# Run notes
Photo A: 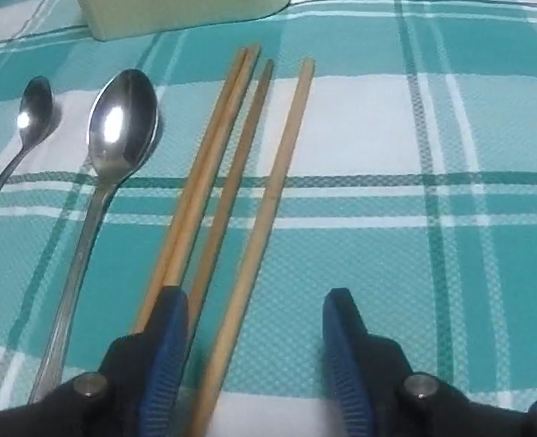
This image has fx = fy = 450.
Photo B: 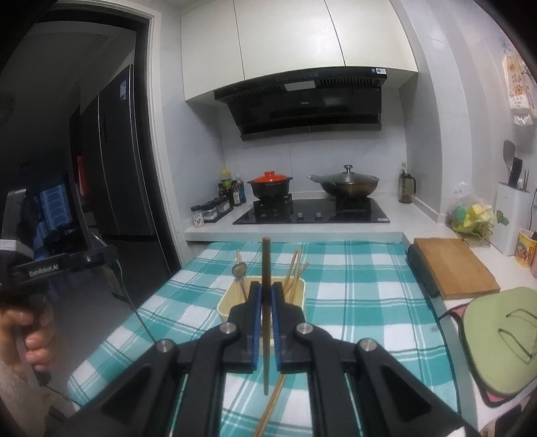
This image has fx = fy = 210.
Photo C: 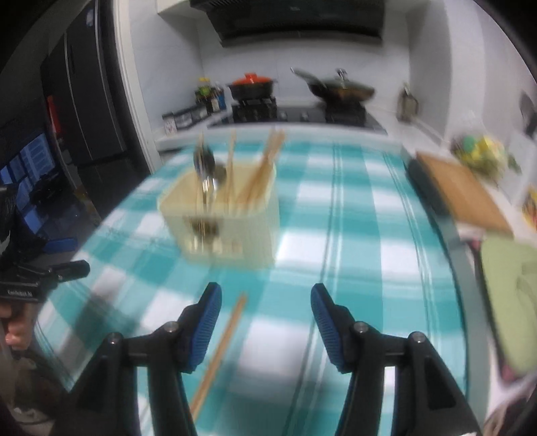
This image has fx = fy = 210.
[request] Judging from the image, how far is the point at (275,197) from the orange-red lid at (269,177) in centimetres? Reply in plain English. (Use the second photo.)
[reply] It comes to 11.6 cm.
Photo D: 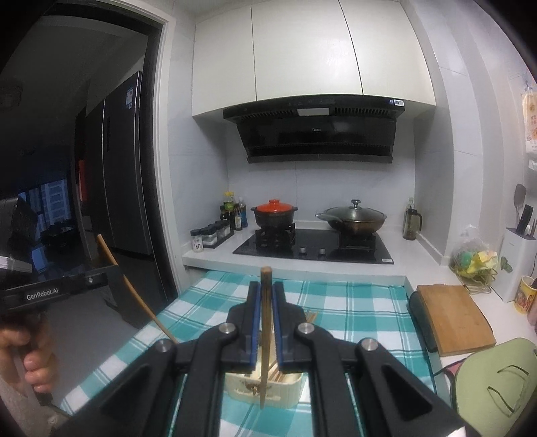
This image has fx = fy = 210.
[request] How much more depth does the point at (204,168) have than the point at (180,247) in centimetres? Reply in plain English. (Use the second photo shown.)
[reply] 18.4 cm behind.
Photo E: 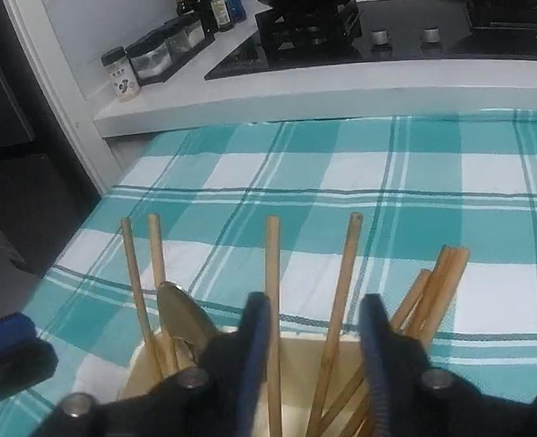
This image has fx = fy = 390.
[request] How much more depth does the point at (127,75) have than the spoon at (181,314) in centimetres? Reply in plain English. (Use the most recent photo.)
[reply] Estimated 56.0 cm.
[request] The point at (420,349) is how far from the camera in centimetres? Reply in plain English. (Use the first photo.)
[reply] That's 15.0 cm.
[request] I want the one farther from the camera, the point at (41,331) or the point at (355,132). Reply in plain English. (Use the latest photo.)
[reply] I'd go with the point at (355,132).
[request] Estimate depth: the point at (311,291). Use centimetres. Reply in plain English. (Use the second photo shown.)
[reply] The camera is 57.1 cm from the point at (311,291).
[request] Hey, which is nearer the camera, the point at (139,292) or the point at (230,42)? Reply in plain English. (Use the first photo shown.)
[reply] The point at (139,292) is nearer the lens.
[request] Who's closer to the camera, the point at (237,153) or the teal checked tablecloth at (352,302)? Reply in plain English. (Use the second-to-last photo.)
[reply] The teal checked tablecloth at (352,302) is nearer the lens.
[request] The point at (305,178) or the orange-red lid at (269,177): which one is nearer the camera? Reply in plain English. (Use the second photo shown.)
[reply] The orange-red lid at (269,177) is closer.
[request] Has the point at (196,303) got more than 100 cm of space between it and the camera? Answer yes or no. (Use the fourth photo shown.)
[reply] no
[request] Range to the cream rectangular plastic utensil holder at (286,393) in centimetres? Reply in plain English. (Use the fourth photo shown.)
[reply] Somewhere near 29.0 cm.
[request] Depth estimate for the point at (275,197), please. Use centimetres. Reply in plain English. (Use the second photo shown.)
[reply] About 110.9 cm.
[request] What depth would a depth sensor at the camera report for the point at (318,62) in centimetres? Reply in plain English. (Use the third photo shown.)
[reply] Roughly 83.3 cm.
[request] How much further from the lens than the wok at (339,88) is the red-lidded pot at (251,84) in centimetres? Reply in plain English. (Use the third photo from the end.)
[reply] The red-lidded pot at (251,84) sits 12.6 cm further back.
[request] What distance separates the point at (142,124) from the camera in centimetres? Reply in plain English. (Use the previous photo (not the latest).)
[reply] Its depth is about 76.0 cm.
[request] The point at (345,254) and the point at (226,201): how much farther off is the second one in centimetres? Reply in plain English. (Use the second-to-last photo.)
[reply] Roughly 47.0 cm.
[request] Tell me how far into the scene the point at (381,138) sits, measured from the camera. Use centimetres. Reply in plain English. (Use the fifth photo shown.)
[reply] Estimated at 50.5 cm.
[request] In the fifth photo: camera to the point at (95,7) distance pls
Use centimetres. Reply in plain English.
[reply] Roughly 71.3 cm from the viewpoint.
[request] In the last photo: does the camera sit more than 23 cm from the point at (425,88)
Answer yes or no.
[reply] yes
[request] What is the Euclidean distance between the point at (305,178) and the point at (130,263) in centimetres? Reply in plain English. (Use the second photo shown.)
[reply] Straight line: 138.3 cm.
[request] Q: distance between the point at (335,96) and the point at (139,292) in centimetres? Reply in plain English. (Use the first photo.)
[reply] Somewhere around 14.3 cm.
